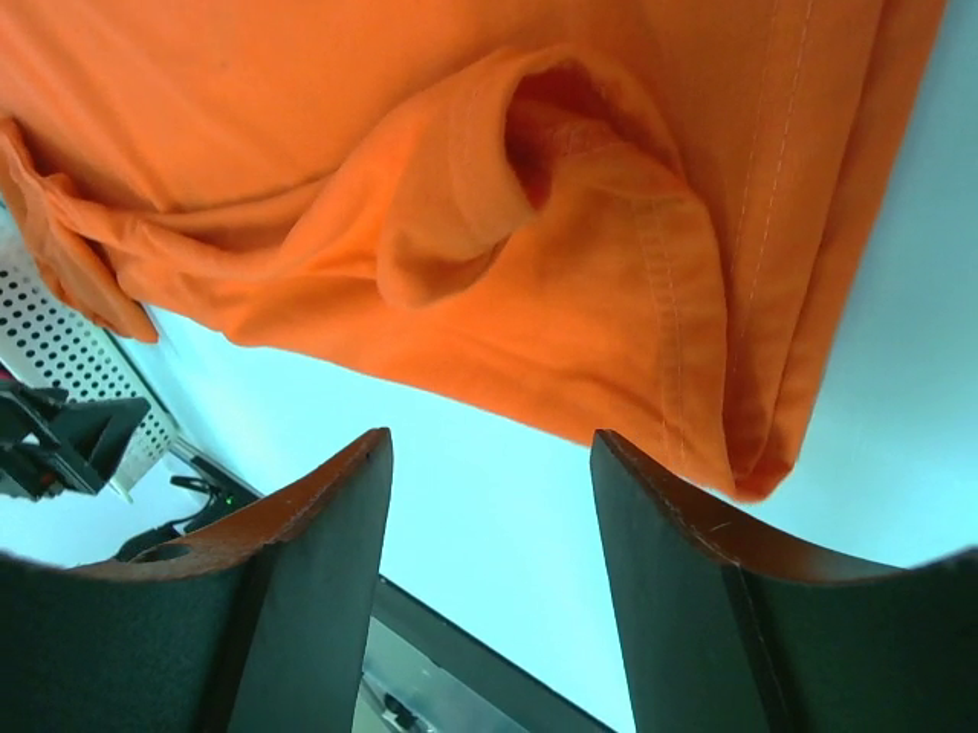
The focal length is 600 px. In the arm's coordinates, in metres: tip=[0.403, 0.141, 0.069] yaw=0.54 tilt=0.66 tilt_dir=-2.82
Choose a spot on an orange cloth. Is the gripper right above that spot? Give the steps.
Orange cloth: at (572, 217)
Spot straight below the gripper: (587, 342)
Error right in the image ≈ -0.008 m
Error up in the image ≈ 0.037 m
Image right, in the arm's axes = (cos(yaw), sin(yaw)) = (cos(0.54), sin(0.54)) = (0.858, 0.514)
Image up, in the arm's axes = (-sin(yaw), cos(yaw)) = (-0.514, 0.858)
Move = error right * image right + error up * image up = -0.008 * (0.858, 0.514) + 0.037 * (-0.514, 0.858) = (-0.026, 0.028) m
Goal = tip + move = (0.403, 0.141) + (-0.026, 0.028) = (0.377, 0.169) m
Distance to move = sqrt((-0.026)^2 + 0.028^2) = 0.038 m
Lined up (within 0.02 m)? 0.038 >= 0.02, so no
